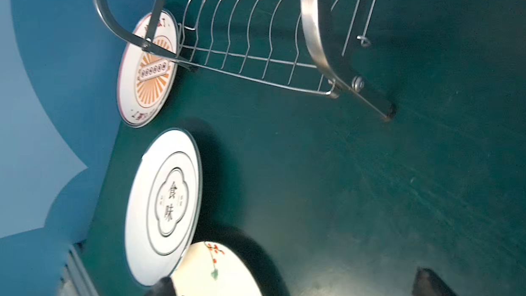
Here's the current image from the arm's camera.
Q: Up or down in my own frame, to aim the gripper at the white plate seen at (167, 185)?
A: down
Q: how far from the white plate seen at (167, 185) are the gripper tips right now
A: 37.7 centimeters
